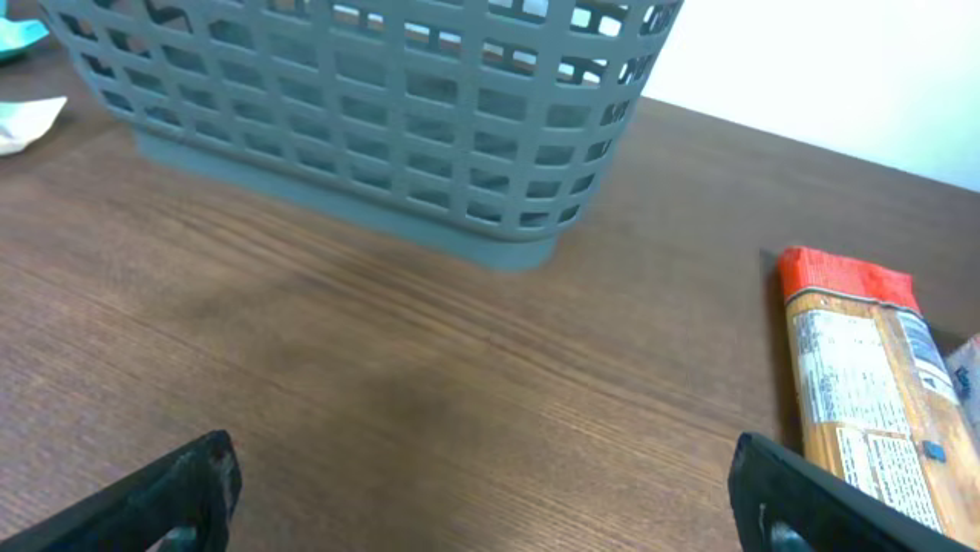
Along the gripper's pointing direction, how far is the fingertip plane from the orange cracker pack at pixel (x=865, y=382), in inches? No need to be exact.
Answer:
6
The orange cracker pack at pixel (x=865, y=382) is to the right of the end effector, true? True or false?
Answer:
true
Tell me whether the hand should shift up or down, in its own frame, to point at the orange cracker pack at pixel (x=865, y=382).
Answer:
down
